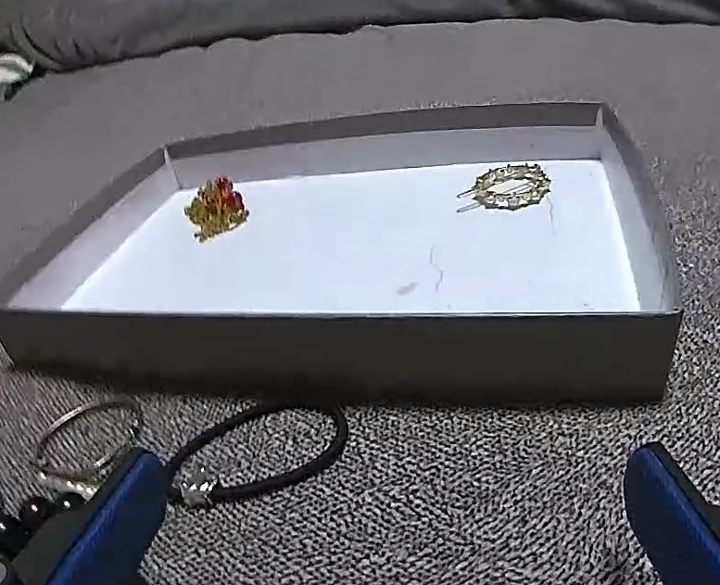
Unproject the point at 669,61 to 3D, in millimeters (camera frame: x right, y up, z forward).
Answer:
(295, 224, 460)

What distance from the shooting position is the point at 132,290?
0.290 meters

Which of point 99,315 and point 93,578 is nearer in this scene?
point 93,578

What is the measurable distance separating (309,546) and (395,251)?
15.4 centimetres

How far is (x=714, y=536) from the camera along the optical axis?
0.071 metres

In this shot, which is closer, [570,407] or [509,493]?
[509,493]

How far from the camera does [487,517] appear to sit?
0.474 feet

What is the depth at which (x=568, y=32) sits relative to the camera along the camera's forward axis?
1.902 feet

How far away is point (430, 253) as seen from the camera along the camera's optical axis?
0.855ft

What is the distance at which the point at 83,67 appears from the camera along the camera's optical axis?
946 millimetres

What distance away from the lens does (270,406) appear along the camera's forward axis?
195 mm

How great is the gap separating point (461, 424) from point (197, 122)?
44.0 centimetres

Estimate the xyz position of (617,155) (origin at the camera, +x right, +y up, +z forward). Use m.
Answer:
(0.132, 0.071, 0.268)

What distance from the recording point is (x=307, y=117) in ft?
1.532

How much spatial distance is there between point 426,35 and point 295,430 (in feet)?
1.926

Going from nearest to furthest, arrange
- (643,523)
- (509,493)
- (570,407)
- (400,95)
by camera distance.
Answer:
(643,523) → (509,493) → (570,407) → (400,95)

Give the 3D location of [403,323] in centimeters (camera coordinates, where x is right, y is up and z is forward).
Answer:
(1.3, -0.9, 16.9)

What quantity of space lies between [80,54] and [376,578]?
1104mm

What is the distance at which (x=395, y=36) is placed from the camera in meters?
0.659

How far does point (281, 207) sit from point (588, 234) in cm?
17.6

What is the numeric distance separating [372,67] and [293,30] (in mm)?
289

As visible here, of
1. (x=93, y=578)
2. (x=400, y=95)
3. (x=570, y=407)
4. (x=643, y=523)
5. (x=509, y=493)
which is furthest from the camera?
(x=400, y=95)

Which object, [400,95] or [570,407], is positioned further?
[400,95]
